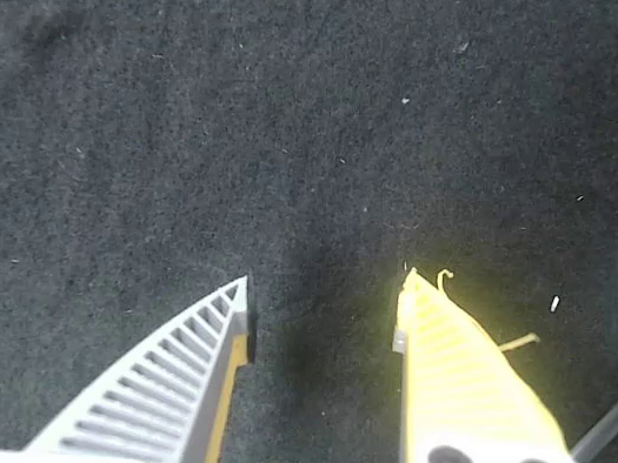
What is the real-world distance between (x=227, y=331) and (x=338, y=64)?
3.30 inches

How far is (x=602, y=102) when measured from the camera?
5.88 inches

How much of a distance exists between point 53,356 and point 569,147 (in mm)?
152

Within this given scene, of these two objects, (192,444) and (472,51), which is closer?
(192,444)

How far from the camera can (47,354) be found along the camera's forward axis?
0.480 feet

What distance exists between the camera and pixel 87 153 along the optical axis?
5.86 inches

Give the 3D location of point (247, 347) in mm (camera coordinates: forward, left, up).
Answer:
(115, 13, -25)

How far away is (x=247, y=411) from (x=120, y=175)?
0.073 meters

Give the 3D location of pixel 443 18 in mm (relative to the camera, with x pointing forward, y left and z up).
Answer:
(151, -38, 61)

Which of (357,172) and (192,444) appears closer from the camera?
(192,444)

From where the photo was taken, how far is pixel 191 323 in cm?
10.8

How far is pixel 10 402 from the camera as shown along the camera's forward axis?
14.6 centimetres

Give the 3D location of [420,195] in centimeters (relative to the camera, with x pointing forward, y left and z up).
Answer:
(14.8, -3.1, 1.0)

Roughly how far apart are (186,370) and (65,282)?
71 millimetres

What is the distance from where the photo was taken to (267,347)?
146mm

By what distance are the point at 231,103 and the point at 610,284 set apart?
115mm

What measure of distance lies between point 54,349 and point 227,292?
6.1cm

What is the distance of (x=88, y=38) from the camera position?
0.151 metres

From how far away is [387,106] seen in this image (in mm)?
149

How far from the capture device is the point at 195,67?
150 millimetres

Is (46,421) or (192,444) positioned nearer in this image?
(192,444)
